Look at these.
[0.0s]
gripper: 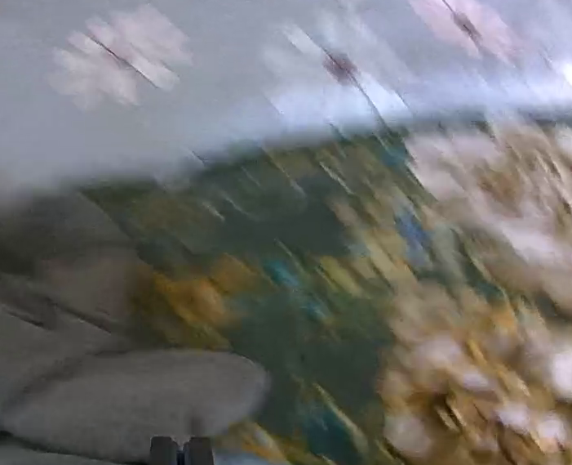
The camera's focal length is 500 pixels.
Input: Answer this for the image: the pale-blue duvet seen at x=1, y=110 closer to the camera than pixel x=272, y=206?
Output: no
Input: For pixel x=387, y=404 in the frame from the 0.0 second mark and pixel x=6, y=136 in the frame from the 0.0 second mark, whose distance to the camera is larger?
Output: pixel x=6, y=136 in the frame from the 0.0 second mark
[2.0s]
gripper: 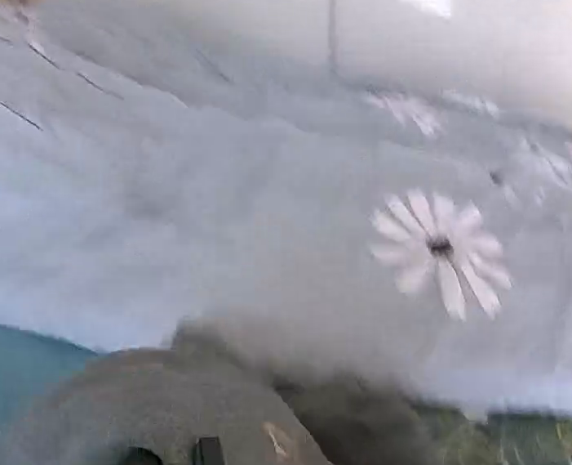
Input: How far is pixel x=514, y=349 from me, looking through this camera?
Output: 50.1 cm
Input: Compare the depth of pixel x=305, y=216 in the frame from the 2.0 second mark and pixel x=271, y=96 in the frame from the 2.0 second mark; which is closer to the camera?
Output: pixel x=305, y=216 in the frame from the 2.0 second mark
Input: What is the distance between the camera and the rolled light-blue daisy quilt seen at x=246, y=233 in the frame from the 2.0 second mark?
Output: 65.9 cm
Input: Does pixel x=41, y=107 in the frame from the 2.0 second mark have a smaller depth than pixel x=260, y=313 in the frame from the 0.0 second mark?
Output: no
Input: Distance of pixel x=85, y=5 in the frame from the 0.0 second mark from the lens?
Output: 75.6 cm
